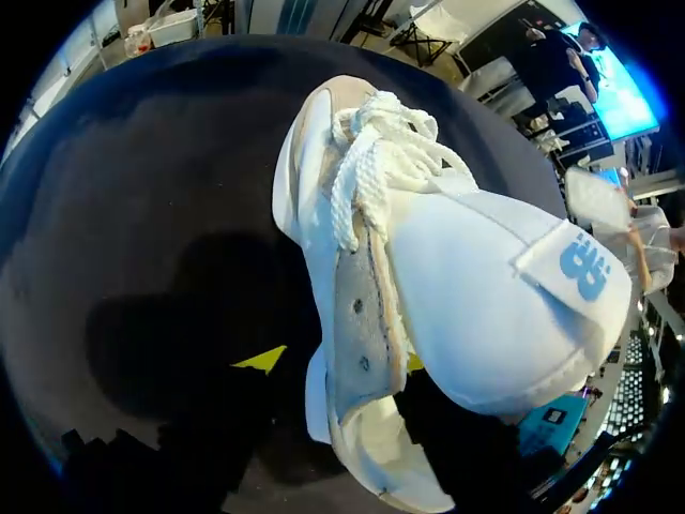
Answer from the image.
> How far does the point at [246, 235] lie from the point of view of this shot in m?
0.147 m
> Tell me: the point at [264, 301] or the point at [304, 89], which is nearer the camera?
the point at [264, 301]
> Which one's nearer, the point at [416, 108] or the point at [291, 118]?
the point at [291, 118]
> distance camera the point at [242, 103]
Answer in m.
0.150 m
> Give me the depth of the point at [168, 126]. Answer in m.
0.127 m
